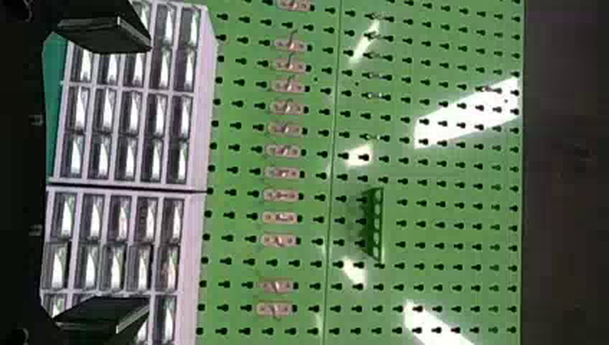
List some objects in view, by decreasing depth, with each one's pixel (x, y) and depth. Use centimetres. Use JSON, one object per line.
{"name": "green pegboard", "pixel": [428, 111], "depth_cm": 75.7}
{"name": "green slotted tool holder", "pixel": [365, 181], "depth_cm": 73.9}
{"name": "green pegboard", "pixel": [267, 223], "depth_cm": 68.7}

